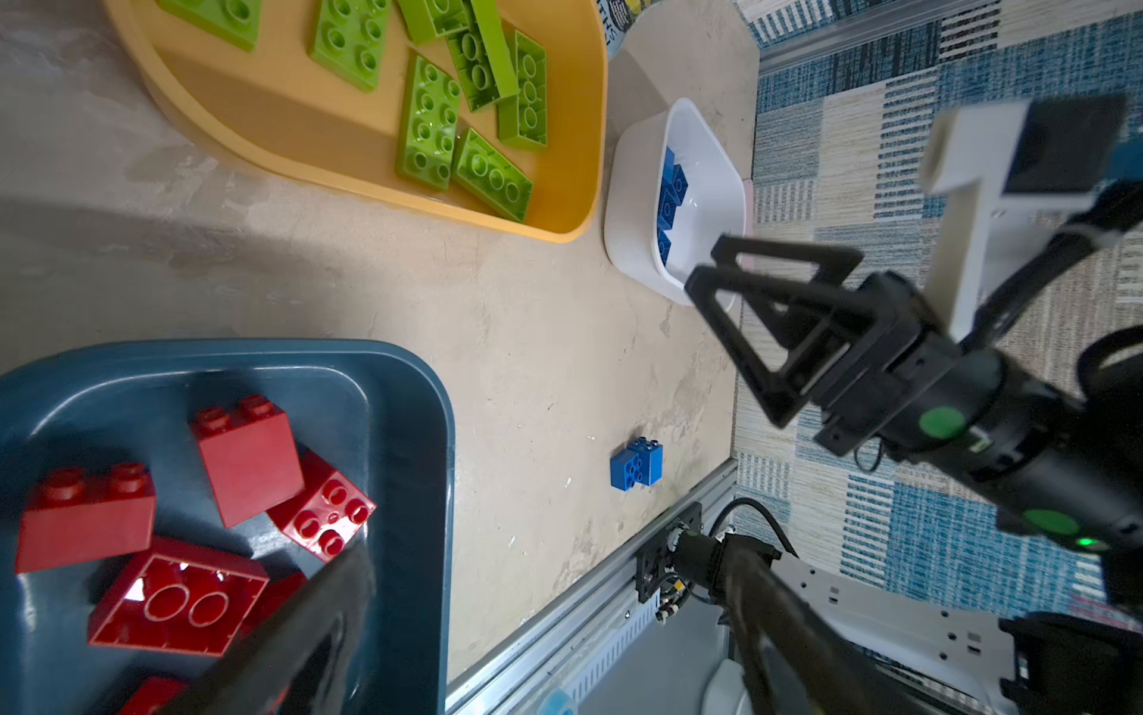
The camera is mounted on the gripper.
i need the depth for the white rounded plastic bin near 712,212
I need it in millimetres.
Looks like 540 mm.
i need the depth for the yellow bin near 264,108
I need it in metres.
Roughly 0.185 m.
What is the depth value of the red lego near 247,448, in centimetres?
About 16.8 cm from the camera.
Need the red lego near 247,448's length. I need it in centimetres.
Approximately 4.3 cm.
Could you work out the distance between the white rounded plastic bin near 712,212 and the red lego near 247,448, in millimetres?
My estimate is 548 mm.
